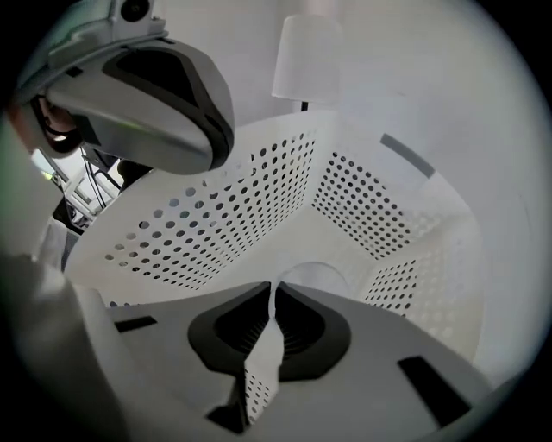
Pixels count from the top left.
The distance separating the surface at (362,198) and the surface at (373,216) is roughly 3.6cm.
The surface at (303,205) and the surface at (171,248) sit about 25.4cm from each other.
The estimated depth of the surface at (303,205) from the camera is 29.2cm.
